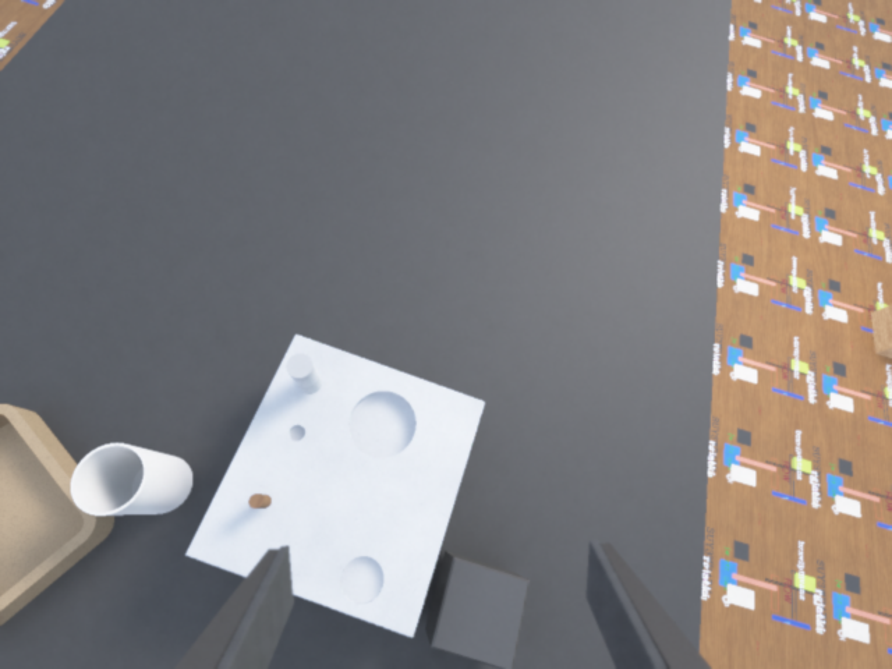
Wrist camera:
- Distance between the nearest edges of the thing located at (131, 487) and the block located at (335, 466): 3.5 cm
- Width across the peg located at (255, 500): 0.7 cm
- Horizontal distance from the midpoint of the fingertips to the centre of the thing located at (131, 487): 16.2 cm
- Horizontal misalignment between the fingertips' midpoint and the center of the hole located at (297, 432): 8.6 cm
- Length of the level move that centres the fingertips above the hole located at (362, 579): 3.3 cm
